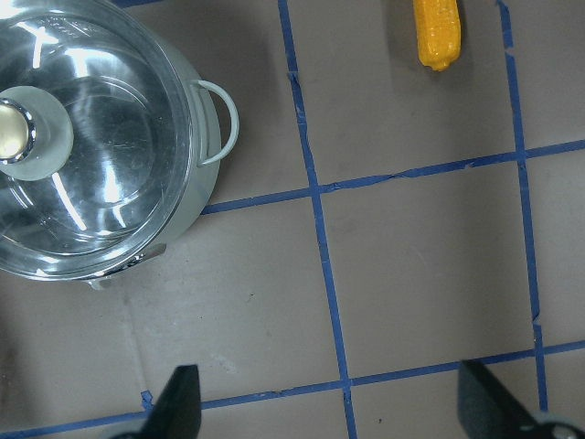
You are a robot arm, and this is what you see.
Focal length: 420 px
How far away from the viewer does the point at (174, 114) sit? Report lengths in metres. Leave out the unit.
0.355
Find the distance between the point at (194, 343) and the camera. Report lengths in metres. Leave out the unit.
0.511
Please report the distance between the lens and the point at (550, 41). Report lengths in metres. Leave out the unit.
0.461
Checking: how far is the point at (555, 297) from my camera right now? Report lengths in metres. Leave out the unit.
0.500
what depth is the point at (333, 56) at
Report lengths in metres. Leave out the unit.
0.465
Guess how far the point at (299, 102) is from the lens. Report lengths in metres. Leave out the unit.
0.472
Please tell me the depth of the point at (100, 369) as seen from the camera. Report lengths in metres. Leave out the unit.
0.516
